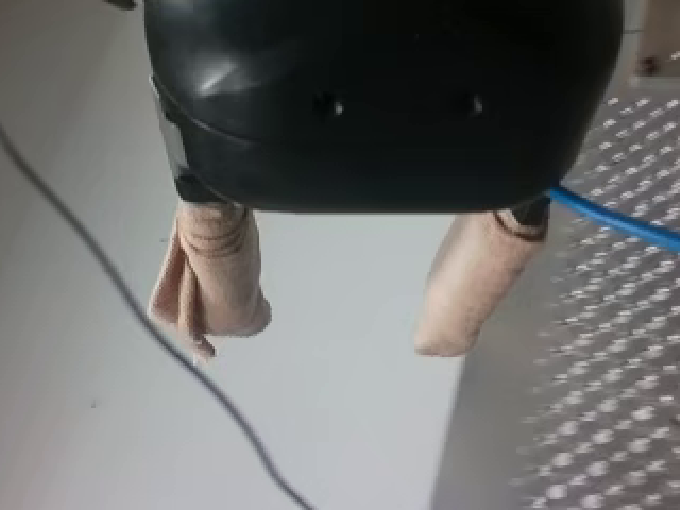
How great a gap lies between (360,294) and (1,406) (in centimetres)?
89.6

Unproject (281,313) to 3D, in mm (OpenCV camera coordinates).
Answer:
(-121, 121, 1331)

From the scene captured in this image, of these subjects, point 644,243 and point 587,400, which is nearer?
point 587,400

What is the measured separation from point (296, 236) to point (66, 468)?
697 mm

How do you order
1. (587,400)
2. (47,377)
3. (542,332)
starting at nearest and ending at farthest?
1. (587,400)
2. (542,332)
3. (47,377)

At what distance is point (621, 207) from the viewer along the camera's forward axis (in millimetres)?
461

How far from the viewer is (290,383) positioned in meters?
1.266

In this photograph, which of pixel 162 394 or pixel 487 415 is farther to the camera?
pixel 162 394

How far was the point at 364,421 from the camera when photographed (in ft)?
3.905

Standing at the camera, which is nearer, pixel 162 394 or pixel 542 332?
pixel 542 332

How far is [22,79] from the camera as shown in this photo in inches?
78.07

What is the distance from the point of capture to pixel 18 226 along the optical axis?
1709mm

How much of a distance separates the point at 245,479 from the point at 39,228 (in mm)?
915

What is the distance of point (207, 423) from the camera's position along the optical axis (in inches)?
50.59

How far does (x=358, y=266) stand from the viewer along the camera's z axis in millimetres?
1315

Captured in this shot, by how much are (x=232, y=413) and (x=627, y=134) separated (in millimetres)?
988

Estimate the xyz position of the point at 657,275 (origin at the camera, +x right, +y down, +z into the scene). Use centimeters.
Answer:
(20.7, 1.3, 43.3)

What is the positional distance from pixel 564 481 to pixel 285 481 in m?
0.873

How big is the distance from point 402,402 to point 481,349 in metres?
0.761

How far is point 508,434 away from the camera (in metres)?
0.419

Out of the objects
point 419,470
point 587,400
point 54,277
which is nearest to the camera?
point 587,400

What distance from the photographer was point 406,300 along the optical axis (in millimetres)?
1253

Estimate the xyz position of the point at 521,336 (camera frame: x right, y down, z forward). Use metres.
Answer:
(0.123, 0.056, 0.444)
